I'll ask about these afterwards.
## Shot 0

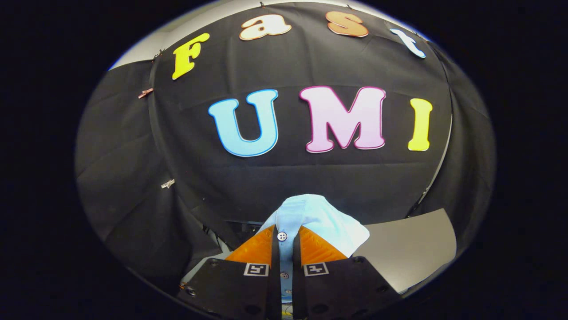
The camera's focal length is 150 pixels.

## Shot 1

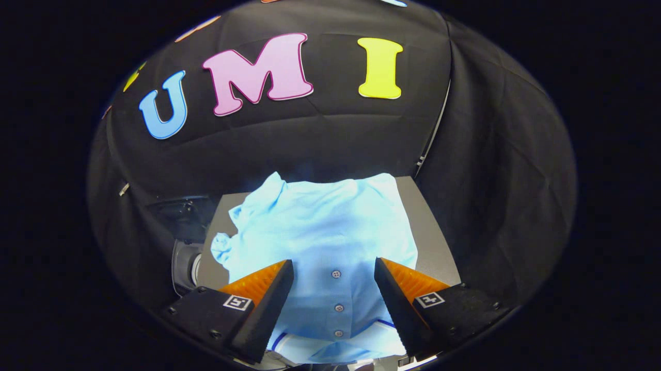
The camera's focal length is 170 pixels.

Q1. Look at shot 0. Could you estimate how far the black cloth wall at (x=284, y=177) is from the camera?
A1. About 0.682 m

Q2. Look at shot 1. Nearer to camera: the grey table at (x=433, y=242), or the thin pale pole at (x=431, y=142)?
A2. The grey table

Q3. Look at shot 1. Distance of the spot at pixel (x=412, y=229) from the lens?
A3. About 0.196 m

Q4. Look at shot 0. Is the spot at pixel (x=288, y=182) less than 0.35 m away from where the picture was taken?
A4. No

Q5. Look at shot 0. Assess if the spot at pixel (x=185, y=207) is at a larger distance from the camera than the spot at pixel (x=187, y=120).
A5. Yes

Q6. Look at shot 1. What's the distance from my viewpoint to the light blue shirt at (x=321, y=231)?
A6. About 0.186 m

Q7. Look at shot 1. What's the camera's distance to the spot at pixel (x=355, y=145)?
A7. About 0.630 m

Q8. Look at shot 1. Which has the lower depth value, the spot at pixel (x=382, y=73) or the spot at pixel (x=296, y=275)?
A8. The spot at pixel (x=296, y=275)

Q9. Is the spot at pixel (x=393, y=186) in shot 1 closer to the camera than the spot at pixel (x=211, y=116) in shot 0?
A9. Yes

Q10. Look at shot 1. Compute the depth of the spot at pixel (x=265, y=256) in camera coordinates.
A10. About 0.171 m

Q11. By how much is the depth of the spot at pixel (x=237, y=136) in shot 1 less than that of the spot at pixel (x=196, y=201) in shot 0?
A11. 0.333 m

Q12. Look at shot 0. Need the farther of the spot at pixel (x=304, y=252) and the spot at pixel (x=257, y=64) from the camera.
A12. The spot at pixel (x=257, y=64)

